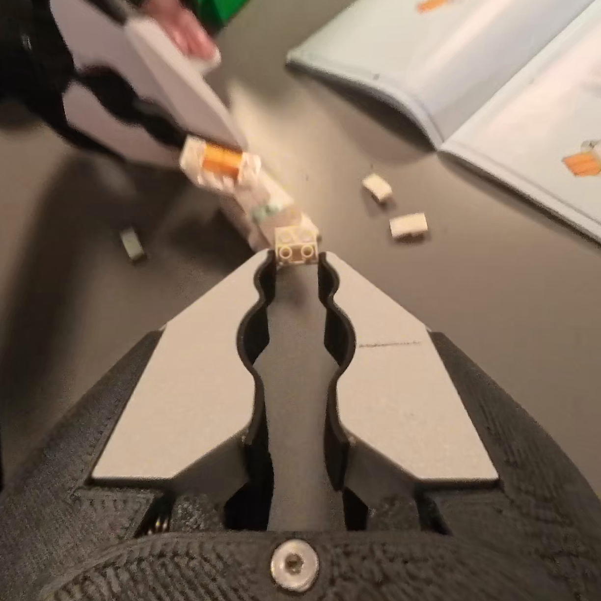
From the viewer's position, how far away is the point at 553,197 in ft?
0.601

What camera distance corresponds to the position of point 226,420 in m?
0.074

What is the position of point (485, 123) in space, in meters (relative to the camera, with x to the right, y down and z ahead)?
(0.096, -0.093, 0.204)

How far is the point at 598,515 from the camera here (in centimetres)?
6.0

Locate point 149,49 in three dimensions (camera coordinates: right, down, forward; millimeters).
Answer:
(-62, -103, 158)

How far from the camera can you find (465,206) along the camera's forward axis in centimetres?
19.4

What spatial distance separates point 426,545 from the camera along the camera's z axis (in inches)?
2.08

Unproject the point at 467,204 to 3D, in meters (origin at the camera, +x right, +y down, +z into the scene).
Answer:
(0.083, -0.048, 0.195)

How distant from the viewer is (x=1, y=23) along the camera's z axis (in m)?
0.182

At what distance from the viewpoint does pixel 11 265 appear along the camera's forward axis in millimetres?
233

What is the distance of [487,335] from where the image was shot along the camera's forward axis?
0.559 ft

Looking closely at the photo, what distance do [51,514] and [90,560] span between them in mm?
11

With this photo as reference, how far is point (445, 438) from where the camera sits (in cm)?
7.1
